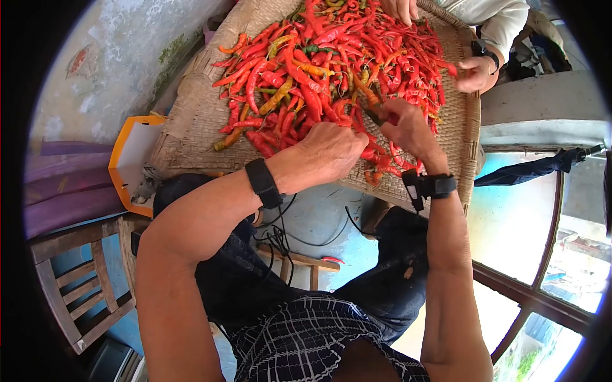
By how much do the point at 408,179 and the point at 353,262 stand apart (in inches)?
21.65

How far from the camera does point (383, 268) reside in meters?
0.37

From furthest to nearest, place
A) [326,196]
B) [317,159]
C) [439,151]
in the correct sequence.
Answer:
[326,196] → [439,151] → [317,159]

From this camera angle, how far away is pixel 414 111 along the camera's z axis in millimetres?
262

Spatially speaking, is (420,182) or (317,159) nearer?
(317,159)

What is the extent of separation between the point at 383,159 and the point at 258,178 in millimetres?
248

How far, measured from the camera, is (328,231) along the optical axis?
721 millimetres

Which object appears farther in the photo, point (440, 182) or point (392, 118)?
point (392, 118)

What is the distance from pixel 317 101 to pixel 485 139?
101.5 centimetres

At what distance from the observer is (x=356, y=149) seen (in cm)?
24.9

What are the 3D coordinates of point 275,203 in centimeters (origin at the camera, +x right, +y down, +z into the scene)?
(-5.0, 0.8, 20.9)

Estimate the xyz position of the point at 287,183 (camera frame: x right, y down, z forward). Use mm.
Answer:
(-36, -13, 205)

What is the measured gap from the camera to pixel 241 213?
191 millimetres

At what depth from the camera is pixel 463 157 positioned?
379mm

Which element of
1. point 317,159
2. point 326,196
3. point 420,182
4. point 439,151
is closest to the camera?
point 317,159

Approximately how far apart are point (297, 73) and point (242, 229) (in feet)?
0.87

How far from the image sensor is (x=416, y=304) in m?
0.33

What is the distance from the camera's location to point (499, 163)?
710 mm

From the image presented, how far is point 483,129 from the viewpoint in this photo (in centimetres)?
72.1

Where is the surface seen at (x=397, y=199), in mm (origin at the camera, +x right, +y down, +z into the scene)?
(150, 8, 368)

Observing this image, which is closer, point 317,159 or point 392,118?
point 317,159

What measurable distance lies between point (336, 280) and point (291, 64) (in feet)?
2.49

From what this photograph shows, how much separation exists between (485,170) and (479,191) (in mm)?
136
